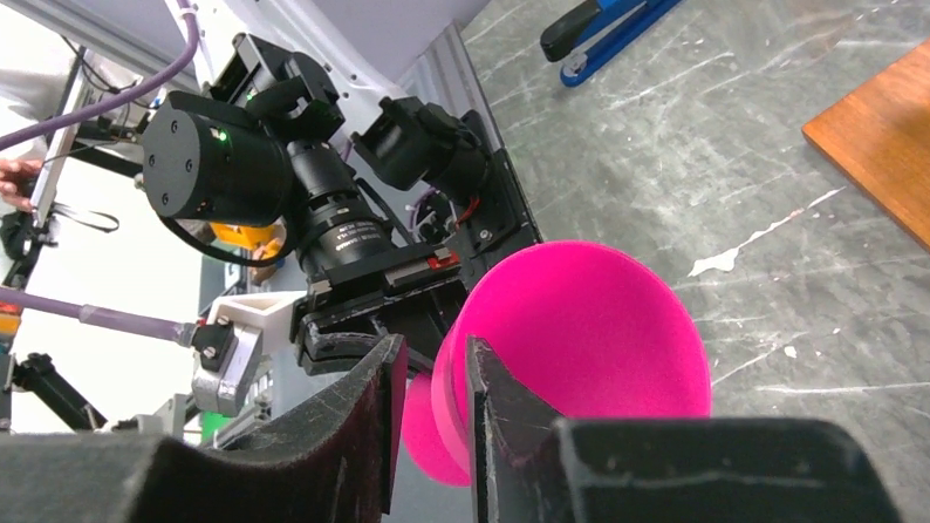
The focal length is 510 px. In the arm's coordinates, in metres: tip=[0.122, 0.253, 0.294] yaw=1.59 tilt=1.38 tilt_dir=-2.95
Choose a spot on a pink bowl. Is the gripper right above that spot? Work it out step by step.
Pink bowl: at (586, 325)
Where the gripper would land: (731, 439)
Error right in the image ≈ 0.037 m (as if seen from straight overhead; perspective puts the point's pixel left of the landing spot)
Error up in the image ≈ 0.003 m
Image right, in the arm's axes = (cos(yaw), sin(yaw)) = (cos(1.59), sin(1.59)) = (-0.019, 1.000)
Image up, in the arm's axes = (-sin(yaw), cos(yaw)) = (-1.000, -0.019)
Move = error right × image right + error up × image up = 0.037 × (-0.019, 1.000) + 0.003 × (-1.000, -0.019) = (-0.004, 0.037) m
New position = tip + move = (0.122, 0.253) + (-0.004, 0.037) = (0.118, 0.290) m
Length of the move = √((-0.004)² + 0.037²) = 0.037 m
Lined up (within 0.02 m)? 0.037 ≥ 0.02, so no
